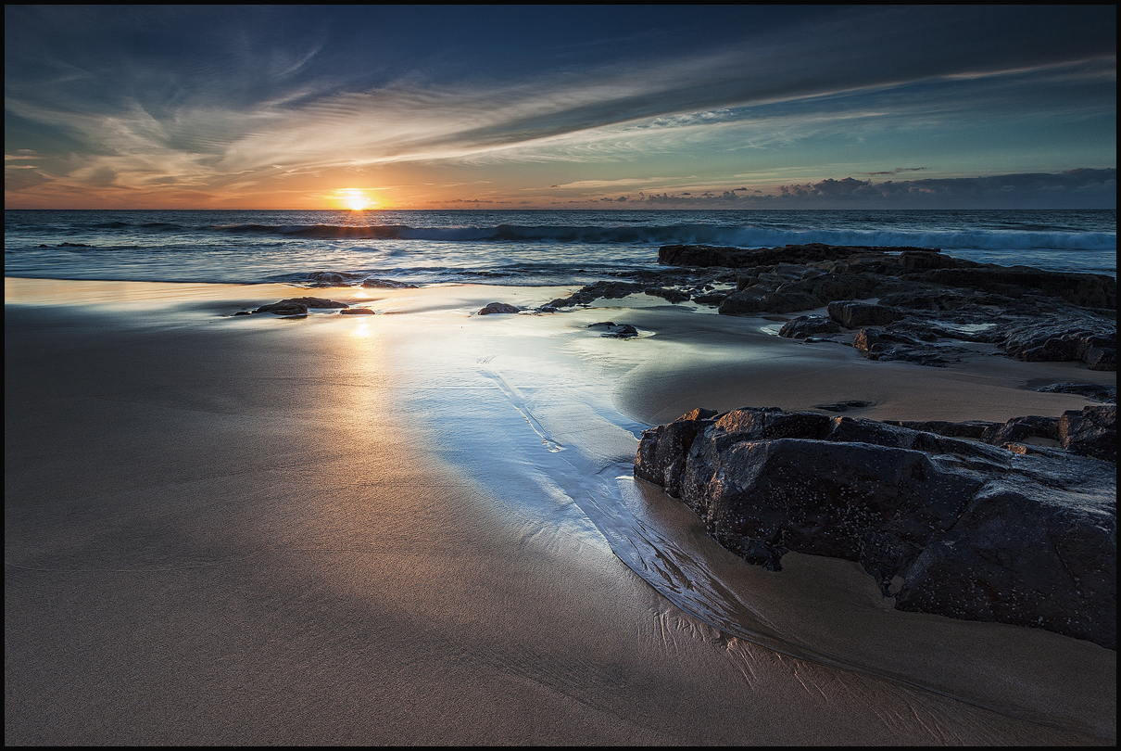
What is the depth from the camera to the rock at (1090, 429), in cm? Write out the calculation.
Opposite edges: (1114, 404), (1114, 463)
Physical size across the line of sight ≈ 21.6 cm
Size in pixels = 463 - 404 = 59 px
Focal length ≈ 560 px
Depth = focal length * physical size / size in pixels = 560 * 21.6 / 59 = 205.0 cm
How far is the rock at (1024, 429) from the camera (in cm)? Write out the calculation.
Opposite edges: (981, 435), (1058, 427)
Physical size across the line of sight ≈ 33.8 cm
Size in pixels = sqrt((1058 - 981)^2 + (435 - 427)^2) = 77 px
Depth = focal length * physical size / size in pixels = 560 * 33.8 / 77 = 245.8 cm
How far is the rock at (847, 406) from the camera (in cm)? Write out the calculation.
Opposite edges: (818, 409), (870, 402)
Physical size across the line of sight ≈ 33.5 cm
Size in pixels = sqrt((870 - 818)^2 + (409 - 402)^2) = 52 px
Depth = focal length * physical size / size in pixels = 560 * 33.5 / 52 = 360.8 cm
